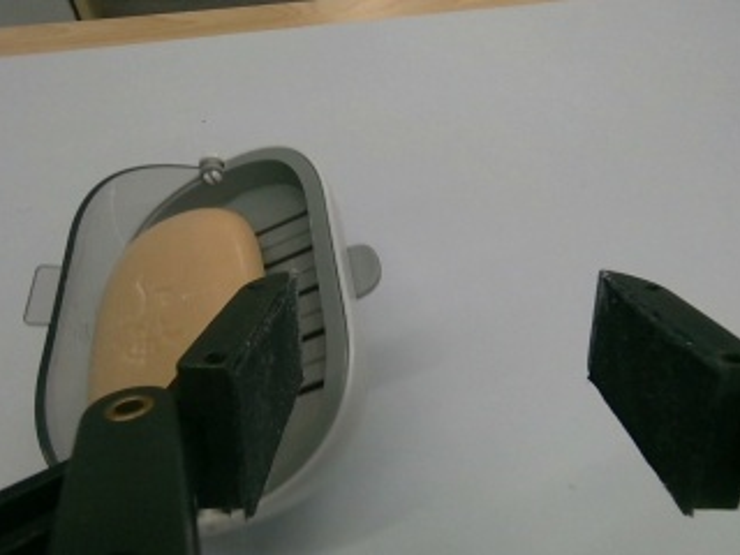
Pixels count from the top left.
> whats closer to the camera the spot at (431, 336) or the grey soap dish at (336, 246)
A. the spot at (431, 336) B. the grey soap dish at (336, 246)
B. the grey soap dish at (336, 246)
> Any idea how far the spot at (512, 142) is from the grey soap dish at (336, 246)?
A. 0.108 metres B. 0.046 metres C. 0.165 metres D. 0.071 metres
C. 0.165 metres
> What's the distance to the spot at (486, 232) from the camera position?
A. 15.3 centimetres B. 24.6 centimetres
B. 24.6 centimetres
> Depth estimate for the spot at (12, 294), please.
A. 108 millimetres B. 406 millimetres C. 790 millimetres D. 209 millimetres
D. 209 millimetres
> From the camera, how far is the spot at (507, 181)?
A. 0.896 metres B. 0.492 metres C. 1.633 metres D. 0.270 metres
D. 0.270 metres
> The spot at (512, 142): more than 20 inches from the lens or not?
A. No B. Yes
A. No
